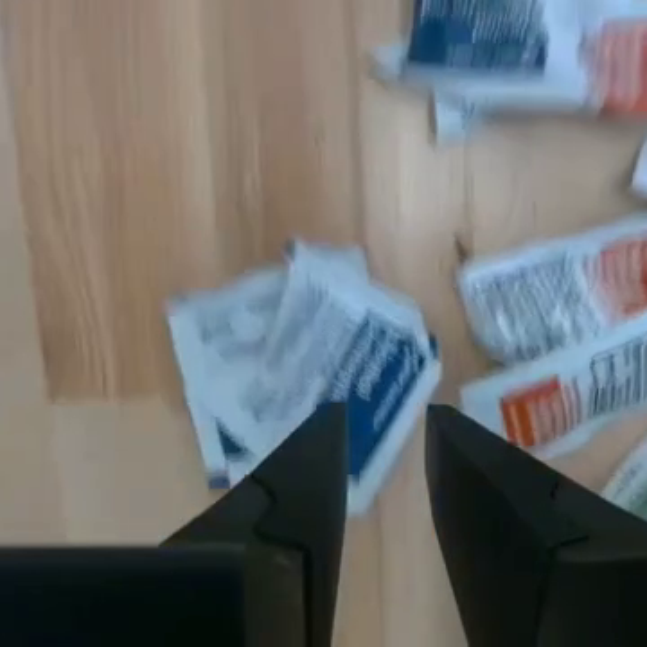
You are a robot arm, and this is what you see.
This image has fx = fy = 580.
Is the blue-marked sachet near (x=329, y=374) within a radius of 42 millimeters around the gripper fingertips? True or false?
true
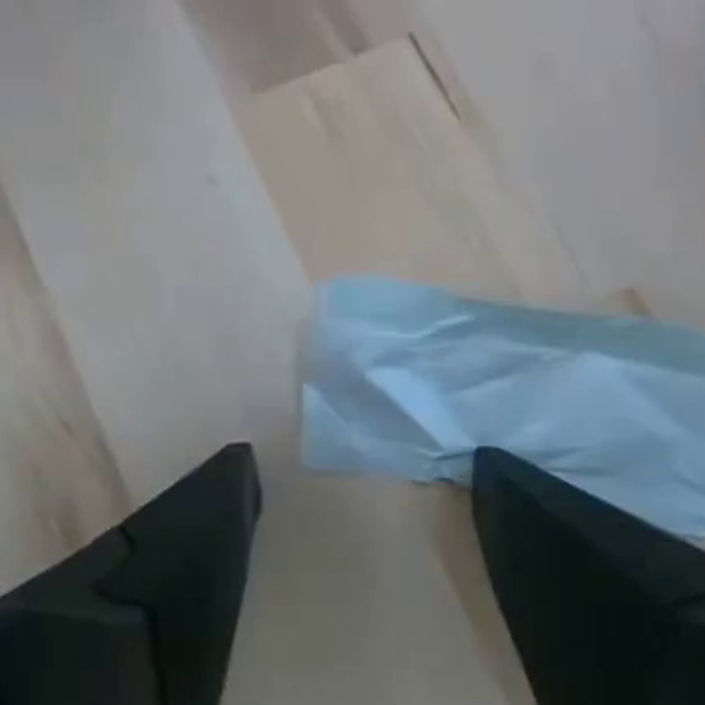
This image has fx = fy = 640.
Is the pale blue-white flat packet near (x=590, y=421) within a radius of 20 millimeters around the gripper fingertips? True or false?
false
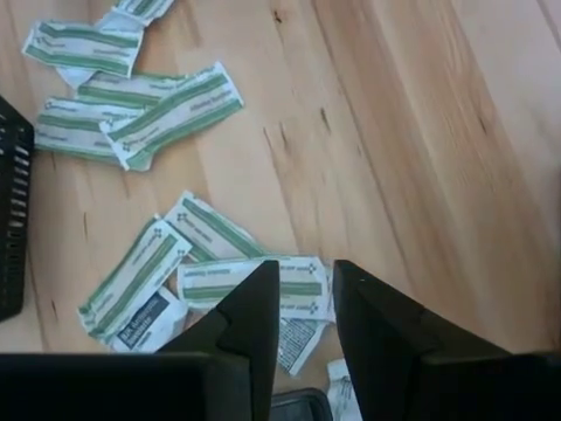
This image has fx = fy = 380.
Is the loose pale green-and-white strip packets near (x=203, y=255) within a radius of 80 millimeters around the gripper fingertips? True or false?
false
